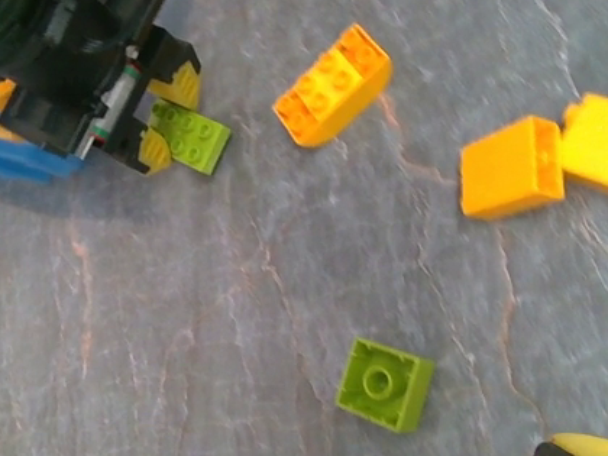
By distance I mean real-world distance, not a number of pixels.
The vector from point (461,229) to point (472,86) has a length of 0.071 m.
The depth at point (297,52) is 0.352 m.
The distance between the lens and point (472,86) is 0.285 m.
